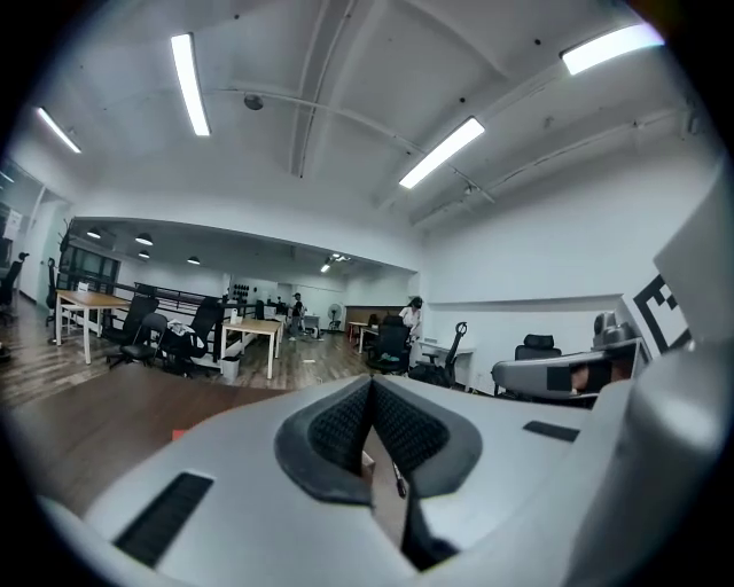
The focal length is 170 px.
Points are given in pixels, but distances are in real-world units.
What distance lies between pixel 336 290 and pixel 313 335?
5.458 ft

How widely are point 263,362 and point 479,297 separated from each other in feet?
12.07

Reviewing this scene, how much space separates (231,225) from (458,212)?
3714 millimetres

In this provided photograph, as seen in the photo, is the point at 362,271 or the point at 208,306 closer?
the point at 208,306

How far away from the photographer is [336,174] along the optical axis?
2.55m

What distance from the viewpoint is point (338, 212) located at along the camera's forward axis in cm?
276.5

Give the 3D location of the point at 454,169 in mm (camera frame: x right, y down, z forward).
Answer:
(1045, -1476, 1679)

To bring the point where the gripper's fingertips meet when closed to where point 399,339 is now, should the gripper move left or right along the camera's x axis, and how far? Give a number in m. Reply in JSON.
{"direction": "right", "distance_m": 0.488}

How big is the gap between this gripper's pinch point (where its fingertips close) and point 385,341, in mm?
2609

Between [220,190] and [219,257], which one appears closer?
[220,190]

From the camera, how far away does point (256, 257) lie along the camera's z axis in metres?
4.62

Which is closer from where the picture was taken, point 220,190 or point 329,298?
point 220,190

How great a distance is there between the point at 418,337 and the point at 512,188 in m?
2.96

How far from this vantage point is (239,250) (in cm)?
439.6

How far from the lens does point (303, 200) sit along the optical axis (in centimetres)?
252.6

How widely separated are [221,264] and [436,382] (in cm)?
587.1

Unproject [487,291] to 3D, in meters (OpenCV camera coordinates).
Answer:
(1.726, -0.009, 2.183)

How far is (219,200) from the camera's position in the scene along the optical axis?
198.6 cm

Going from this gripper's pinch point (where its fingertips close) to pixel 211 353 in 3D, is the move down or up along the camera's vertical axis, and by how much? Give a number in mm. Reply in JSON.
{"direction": "down", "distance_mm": 831}

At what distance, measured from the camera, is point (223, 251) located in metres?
4.17

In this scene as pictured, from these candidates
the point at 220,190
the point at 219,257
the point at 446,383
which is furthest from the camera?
the point at 219,257

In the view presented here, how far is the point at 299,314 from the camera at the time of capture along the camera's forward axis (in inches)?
189.17

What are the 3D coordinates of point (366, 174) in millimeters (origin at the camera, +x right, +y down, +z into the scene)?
(-12, -1918, 2499)

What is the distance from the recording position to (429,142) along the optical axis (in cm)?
171.7

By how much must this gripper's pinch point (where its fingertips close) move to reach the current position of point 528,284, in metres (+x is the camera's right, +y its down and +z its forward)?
(1.978, -0.146, 1.572)

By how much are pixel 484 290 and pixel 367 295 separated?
3.81 m

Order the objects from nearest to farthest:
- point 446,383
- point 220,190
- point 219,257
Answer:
1. point 446,383
2. point 220,190
3. point 219,257
